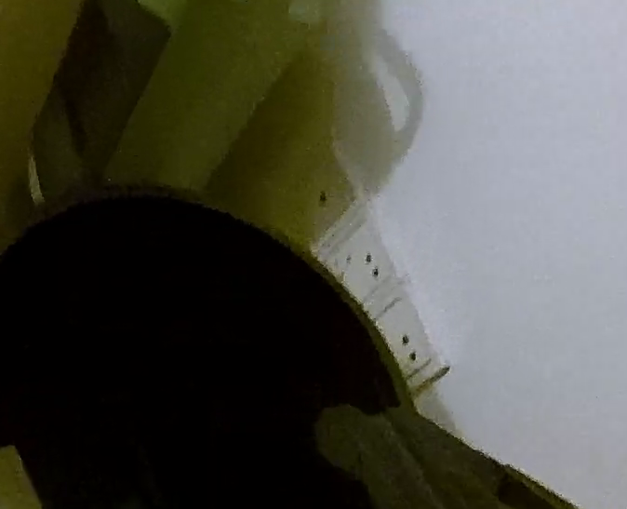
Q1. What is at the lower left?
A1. It is a large, very dark object with a rounded edge.

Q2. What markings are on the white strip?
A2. Small dark dots and thin lines

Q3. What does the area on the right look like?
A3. It is a plain, pale white or greyish surface.

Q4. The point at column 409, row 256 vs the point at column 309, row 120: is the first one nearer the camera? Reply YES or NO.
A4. YES

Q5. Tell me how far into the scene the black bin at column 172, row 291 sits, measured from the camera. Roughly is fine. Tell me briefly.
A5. The black bin at column 172, row 291 lies at roughly 38 centimeters from the camera.

